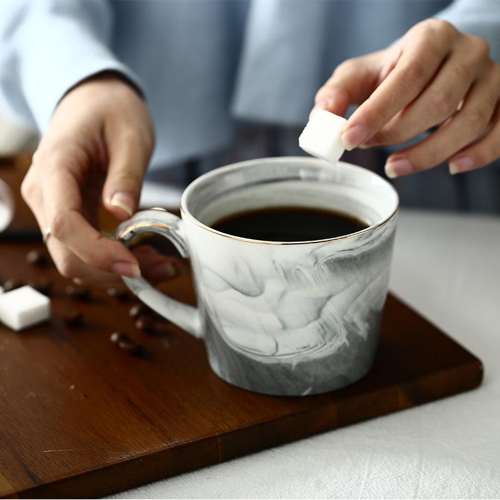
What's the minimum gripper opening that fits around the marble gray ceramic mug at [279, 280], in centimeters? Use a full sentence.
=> The marble gray ceramic mug at [279, 280] is approximately 11.1 centimeters in width.
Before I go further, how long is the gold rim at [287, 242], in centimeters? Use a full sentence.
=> Along its longest axis, the gold rim at [287, 242] measures 8.8 centimeters.
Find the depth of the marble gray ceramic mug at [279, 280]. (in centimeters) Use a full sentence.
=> From where the picture was taken, the marble gray ceramic mug at [279, 280] is about 44.7 centimeters away.
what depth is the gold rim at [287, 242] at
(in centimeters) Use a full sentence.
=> The camera is separated from the gold rim at [287, 242] by 43.8 centimeters.
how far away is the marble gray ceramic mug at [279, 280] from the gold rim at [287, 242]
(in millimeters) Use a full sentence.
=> The 3D distance between the gold rim at [287, 242] and the marble gray ceramic mug at [279, 280] comes to 18 millimeters.
